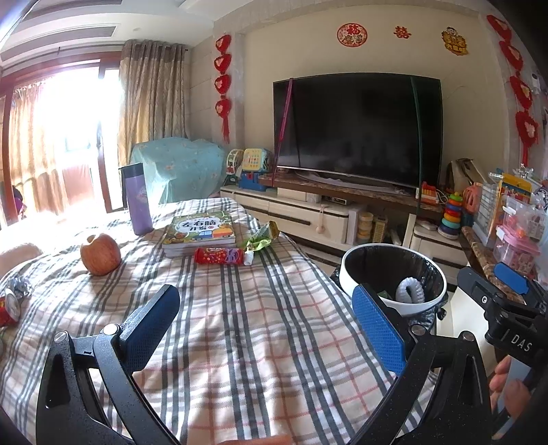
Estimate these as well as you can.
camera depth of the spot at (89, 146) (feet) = 7.9
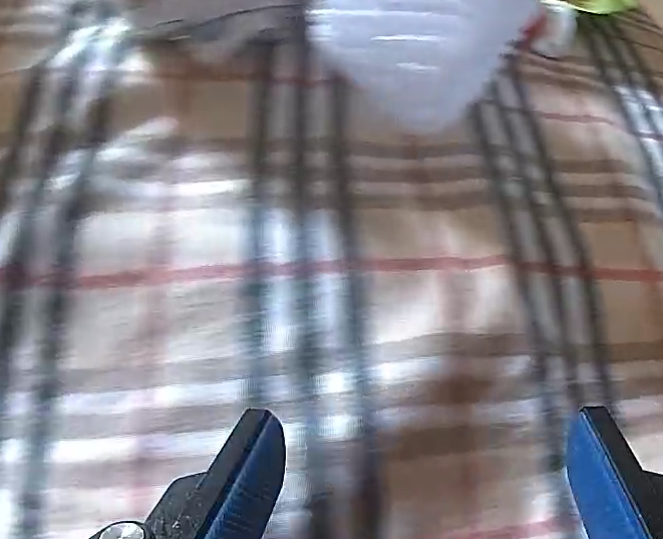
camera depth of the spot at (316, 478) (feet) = 0.4
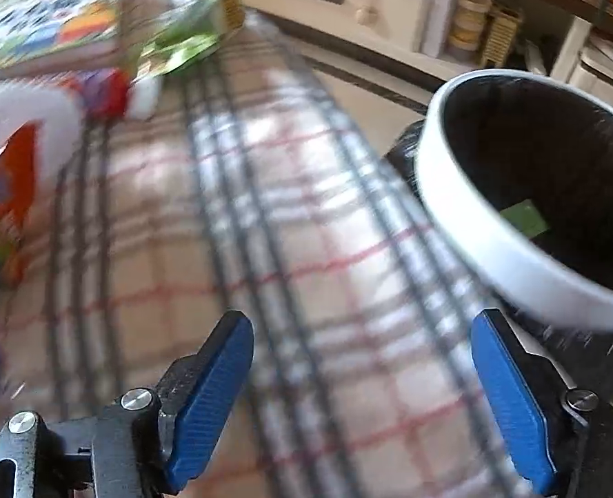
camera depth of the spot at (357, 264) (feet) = 0.6
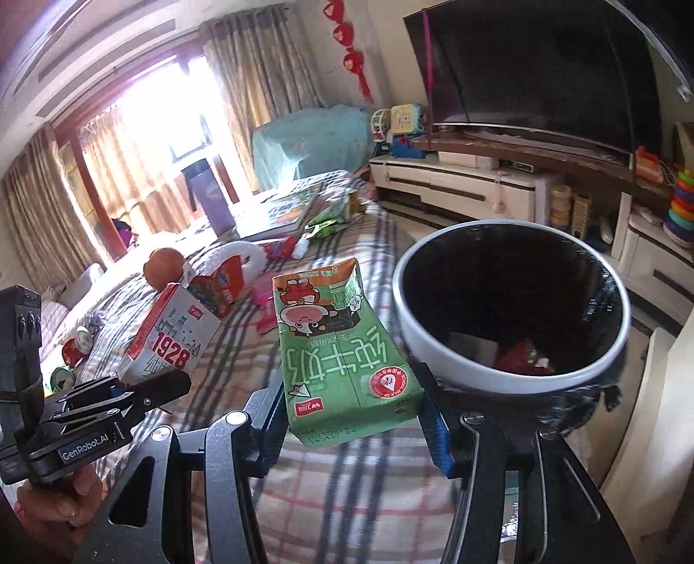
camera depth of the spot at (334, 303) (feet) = 0.4
